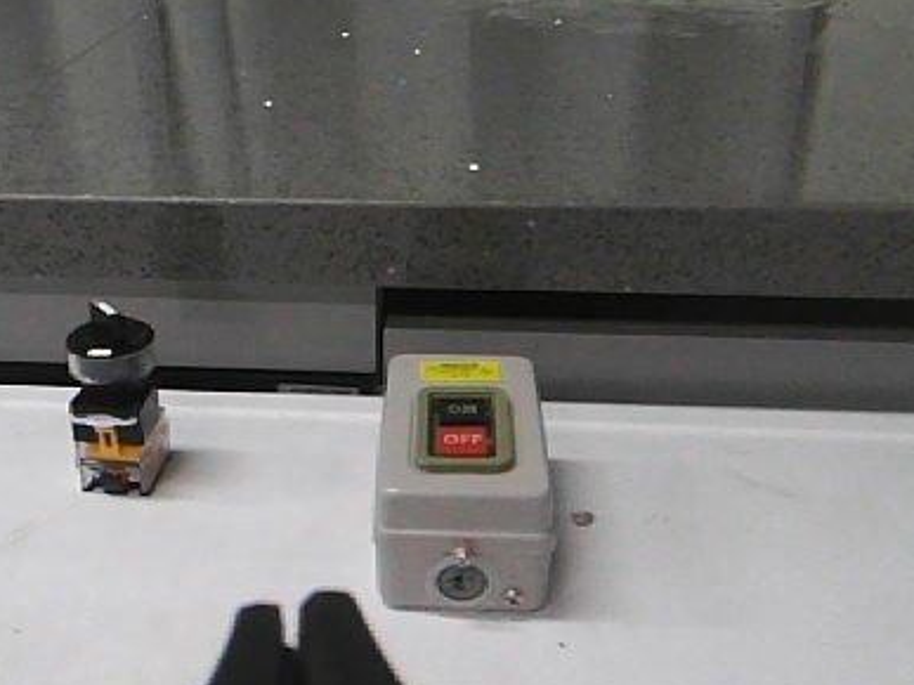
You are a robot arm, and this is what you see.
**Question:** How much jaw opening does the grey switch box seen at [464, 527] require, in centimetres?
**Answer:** approximately 5.5 centimetres

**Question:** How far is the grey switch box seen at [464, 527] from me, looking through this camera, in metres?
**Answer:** approximately 0.377 metres

